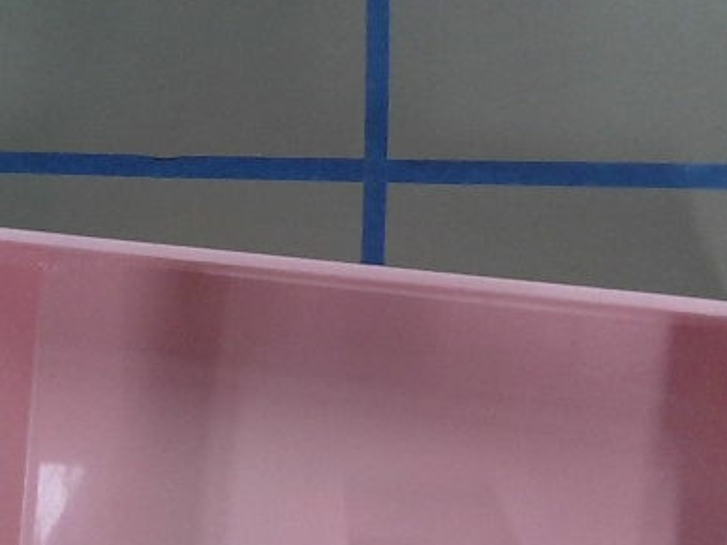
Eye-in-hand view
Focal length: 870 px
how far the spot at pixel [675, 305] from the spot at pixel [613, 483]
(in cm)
11.2cm.
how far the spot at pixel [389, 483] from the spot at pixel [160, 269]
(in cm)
13.6cm.
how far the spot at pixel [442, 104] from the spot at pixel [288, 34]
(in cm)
7.3cm.
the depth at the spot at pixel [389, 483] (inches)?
14.3in.
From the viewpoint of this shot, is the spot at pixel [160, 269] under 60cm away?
Yes.
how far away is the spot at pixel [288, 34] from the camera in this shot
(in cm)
37.2cm.
